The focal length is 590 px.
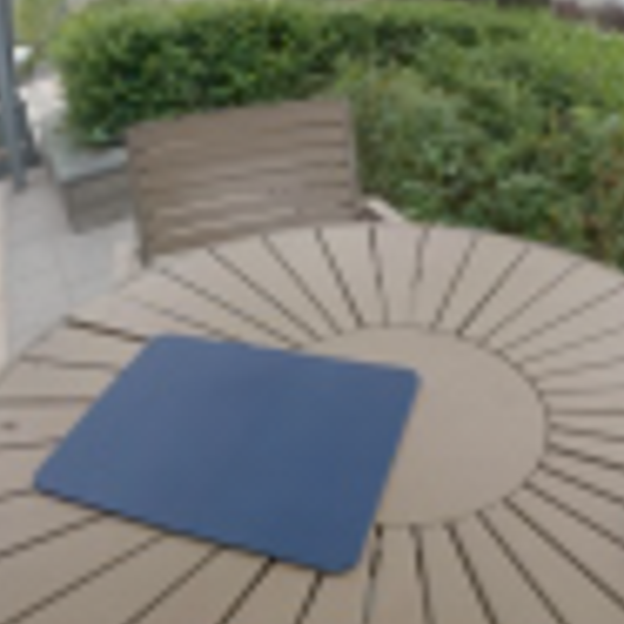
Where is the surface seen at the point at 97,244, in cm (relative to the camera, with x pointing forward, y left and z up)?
(271.7, 103.7, 36.7)

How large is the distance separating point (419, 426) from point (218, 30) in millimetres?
3327

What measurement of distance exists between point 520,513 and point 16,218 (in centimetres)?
369.4

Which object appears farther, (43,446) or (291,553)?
(43,446)

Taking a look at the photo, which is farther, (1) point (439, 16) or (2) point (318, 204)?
(1) point (439, 16)

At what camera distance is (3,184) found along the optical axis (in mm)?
4214

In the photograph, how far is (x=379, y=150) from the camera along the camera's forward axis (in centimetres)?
272.0

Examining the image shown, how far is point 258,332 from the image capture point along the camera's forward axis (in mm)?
572

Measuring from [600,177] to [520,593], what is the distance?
1951mm

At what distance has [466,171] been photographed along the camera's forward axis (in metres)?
2.445

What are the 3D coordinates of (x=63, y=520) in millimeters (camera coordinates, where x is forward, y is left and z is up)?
(372, 180, -135)

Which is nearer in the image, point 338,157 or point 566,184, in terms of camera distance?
point 338,157

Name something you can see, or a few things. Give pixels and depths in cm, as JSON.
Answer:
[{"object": "wooden chair", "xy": [251, 171], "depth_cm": 118.0}, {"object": "round slatted wooden table", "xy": [446, 613], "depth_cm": 29.4}]

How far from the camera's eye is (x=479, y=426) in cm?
43.6

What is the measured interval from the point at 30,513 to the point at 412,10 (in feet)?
12.973

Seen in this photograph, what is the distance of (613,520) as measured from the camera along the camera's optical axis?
342 millimetres

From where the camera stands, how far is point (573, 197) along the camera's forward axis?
6.496ft

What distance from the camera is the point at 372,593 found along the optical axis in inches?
12.51
